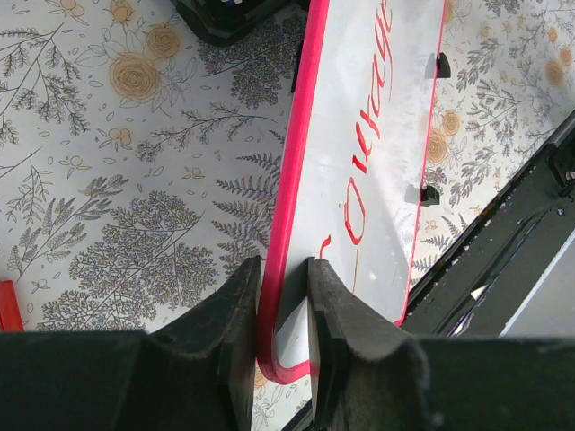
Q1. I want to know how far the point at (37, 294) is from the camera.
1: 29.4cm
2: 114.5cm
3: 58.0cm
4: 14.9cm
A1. 1

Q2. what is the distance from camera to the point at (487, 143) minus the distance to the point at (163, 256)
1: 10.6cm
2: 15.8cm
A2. 2

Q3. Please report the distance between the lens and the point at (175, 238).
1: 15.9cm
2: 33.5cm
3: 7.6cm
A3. 2

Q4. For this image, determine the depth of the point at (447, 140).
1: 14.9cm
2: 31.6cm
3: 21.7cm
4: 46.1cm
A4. 4

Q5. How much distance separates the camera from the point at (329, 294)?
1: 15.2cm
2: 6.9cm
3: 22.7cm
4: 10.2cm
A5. 4

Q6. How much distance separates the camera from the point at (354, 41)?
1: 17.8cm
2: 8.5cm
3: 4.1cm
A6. 1

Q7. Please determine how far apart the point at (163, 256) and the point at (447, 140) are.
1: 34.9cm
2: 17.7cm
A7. 1

